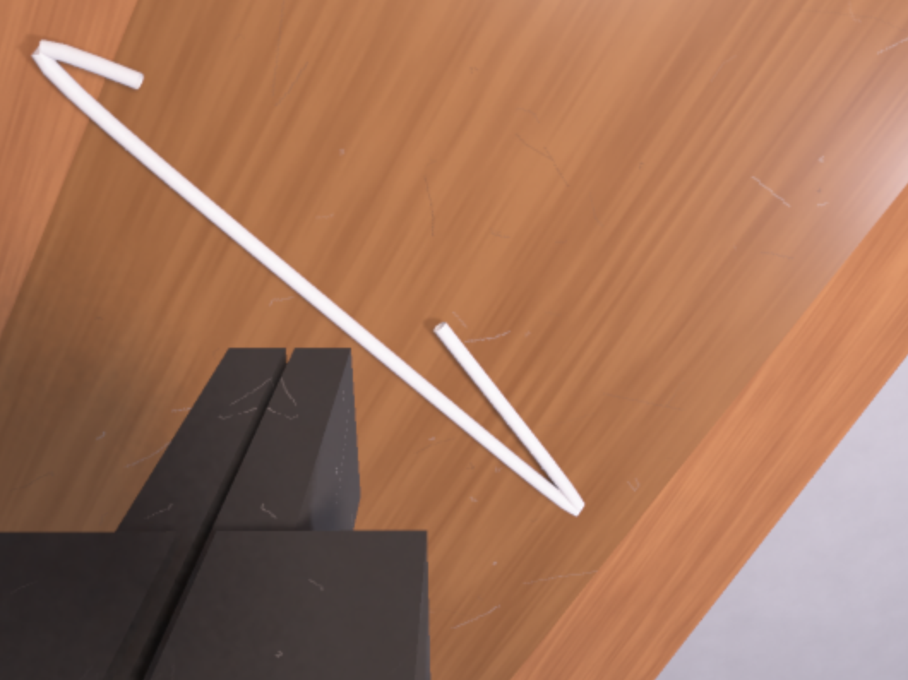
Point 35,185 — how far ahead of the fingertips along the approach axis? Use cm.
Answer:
Approximately 23.4 cm.
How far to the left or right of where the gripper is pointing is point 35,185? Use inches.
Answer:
I'd say 6.4 in to the left.
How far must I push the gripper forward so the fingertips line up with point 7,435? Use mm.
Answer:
Around 231 mm forward.
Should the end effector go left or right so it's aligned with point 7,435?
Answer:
Point 7,435? left.
